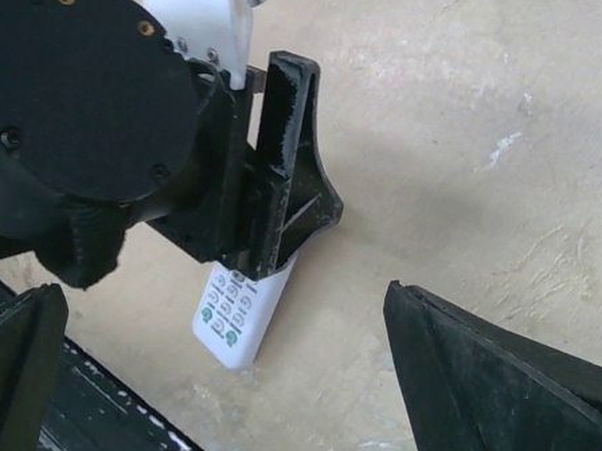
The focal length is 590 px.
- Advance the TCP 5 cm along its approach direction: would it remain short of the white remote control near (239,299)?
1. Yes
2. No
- 1.
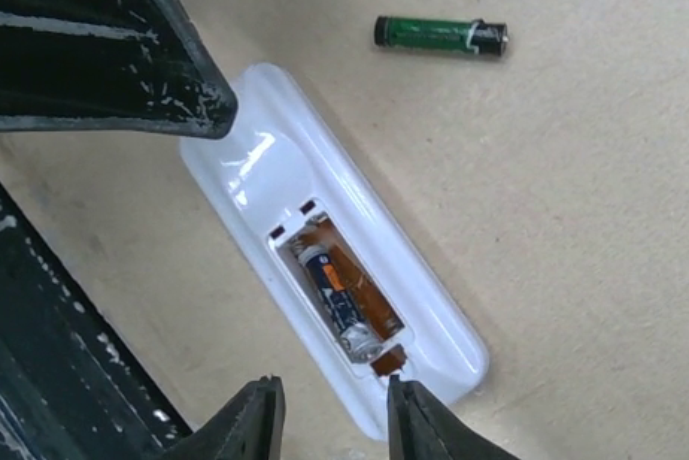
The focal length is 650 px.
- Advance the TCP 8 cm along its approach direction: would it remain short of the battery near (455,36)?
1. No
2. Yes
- 2.
